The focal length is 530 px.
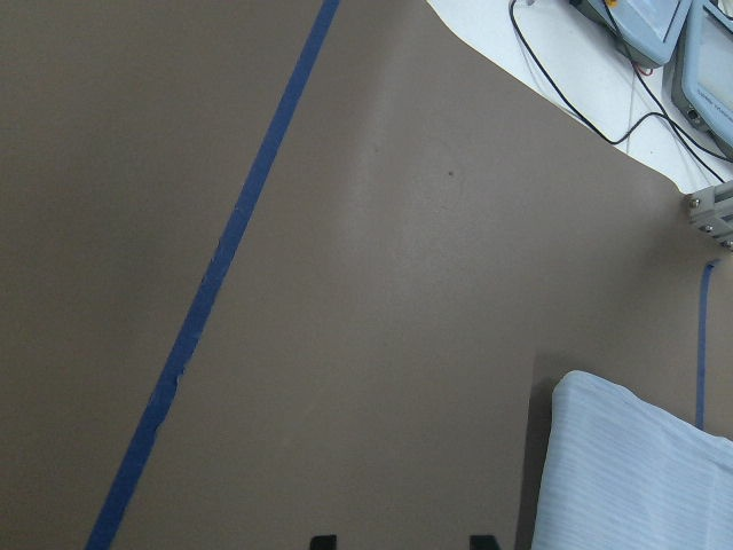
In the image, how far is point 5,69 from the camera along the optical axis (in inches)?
10.06

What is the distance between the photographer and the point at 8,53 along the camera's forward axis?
258mm

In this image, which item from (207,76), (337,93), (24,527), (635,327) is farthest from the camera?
(635,327)

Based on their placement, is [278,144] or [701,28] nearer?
[278,144]

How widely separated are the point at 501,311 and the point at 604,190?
166 millimetres

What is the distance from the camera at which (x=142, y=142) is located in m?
0.279

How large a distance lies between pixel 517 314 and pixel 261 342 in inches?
7.20

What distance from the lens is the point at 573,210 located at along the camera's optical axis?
42.3 centimetres

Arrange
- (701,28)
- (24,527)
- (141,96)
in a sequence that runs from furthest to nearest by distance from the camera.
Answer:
(701,28), (141,96), (24,527)

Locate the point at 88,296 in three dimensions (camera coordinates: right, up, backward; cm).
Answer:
(-13.0, -0.8, -24.9)

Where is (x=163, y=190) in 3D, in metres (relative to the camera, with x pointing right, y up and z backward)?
(-0.106, 0.046, -0.277)

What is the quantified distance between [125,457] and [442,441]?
17.4 cm

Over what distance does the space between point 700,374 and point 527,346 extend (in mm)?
191

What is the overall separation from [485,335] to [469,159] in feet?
0.417

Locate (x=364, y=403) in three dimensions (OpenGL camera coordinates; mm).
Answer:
(-1, -71, -301)

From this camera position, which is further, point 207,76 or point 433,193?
point 433,193

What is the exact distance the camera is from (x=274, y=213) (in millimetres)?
304

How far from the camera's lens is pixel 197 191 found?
0.938ft

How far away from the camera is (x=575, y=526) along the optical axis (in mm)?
325

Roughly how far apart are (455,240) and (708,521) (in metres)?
0.283

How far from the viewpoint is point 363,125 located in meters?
0.348

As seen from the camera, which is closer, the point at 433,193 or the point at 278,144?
the point at 278,144

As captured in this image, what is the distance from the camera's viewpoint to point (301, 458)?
27.7 centimetres
